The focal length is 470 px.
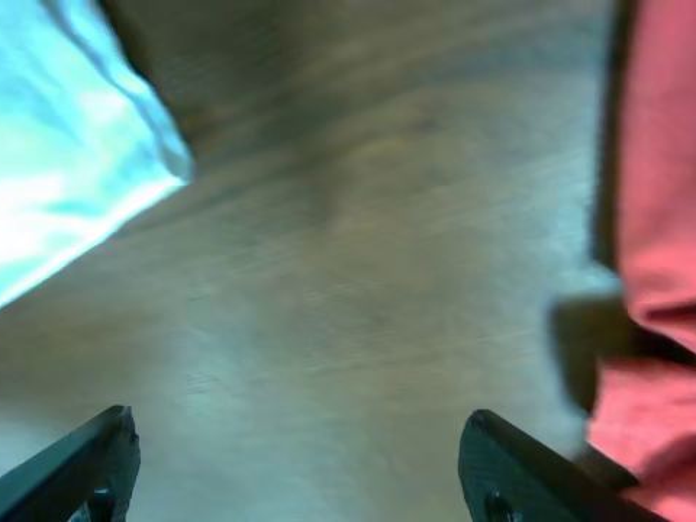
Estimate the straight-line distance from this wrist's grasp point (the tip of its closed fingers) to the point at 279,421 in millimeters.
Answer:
99

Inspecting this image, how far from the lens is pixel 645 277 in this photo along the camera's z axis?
4.87 inches

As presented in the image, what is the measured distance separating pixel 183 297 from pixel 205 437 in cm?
7.4

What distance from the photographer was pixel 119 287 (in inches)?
6.36

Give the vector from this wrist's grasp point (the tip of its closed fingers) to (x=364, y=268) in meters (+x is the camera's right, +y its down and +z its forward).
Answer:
(0.015, -0.032, 0.051)

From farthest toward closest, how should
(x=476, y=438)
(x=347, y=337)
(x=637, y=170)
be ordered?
(x=347, y=337), (x=637, y=170), (x=476, y=438)

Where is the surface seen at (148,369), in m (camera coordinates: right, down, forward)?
(-0.080, 0.044, 0.182)

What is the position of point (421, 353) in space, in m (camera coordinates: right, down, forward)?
(0.024, 0.030, 0.159)

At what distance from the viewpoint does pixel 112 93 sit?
0.122m

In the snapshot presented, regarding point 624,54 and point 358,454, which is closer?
point 624,54

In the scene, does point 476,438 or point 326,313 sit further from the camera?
point 326,313

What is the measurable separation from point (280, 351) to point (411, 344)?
0.150 feet

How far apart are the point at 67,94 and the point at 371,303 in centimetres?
10.9

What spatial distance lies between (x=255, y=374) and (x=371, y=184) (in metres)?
0.088

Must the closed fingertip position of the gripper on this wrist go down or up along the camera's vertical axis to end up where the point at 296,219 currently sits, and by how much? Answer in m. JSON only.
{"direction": "up", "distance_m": 0.047}

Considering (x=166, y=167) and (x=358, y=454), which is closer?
(x=166, y=167)

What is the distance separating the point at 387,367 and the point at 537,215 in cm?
7.0

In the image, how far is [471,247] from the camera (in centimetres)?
13.7

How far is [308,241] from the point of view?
14.2 cm

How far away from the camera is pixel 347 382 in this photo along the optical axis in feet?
0.559

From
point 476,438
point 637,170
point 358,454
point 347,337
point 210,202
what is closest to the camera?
point 476,438

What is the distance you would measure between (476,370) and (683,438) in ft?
0.190

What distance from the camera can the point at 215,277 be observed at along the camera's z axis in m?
0.154

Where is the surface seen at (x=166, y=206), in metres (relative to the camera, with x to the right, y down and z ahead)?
(-0.057, -0.017, 0.142)

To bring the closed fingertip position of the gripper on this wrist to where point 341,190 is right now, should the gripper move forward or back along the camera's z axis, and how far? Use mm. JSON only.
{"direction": "forward", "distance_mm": 38}

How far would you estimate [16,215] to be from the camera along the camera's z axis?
14.7 centimetres

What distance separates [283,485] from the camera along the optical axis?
20.9 cm
